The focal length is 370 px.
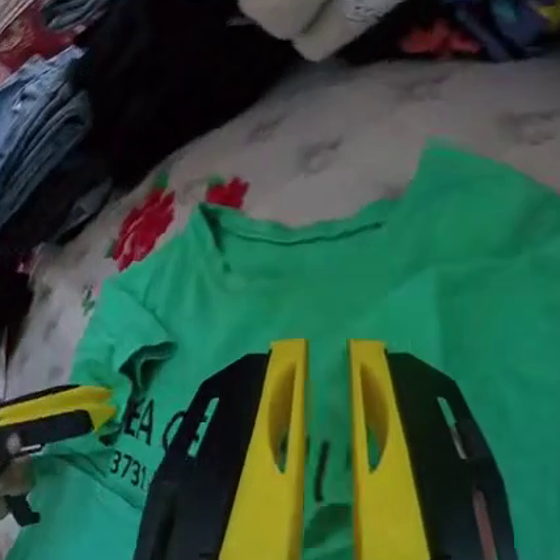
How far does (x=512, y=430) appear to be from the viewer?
163 mm

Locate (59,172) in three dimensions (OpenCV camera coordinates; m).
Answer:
(-0.409, -0.214, 0.618)

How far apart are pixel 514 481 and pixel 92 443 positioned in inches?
15.60

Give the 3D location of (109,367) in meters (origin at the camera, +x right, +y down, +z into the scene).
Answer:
(-0.194, 0.093, 0.383)

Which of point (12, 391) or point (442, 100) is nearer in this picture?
point (442, 100)

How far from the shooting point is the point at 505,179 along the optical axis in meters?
0.218

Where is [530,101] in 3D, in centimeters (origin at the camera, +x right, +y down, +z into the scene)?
(22.3, -17.4, 27.4)

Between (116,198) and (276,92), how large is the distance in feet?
1.247

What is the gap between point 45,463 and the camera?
40.2 cm

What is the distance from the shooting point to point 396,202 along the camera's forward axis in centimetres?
28.8

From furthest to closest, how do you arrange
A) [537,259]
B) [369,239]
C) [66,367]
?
[66,367] > [369,239] > [537,259]

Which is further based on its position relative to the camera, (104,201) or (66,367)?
(104,201)

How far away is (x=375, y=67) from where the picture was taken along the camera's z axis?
42.4 centimetres

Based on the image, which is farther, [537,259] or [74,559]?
[74,559]

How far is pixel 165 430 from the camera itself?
12.11 inches

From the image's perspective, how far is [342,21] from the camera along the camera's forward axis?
14.34 inches

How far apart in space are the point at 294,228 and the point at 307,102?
0.219 metres

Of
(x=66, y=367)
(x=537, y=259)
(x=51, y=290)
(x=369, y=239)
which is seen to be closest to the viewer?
(x=537, y=259)

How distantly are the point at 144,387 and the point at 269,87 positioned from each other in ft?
1.545

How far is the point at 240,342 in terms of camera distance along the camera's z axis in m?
0.311

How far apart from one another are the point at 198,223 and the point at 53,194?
0.434 metres

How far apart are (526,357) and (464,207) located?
0.106 metres

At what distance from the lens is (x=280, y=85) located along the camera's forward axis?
533 millimetres
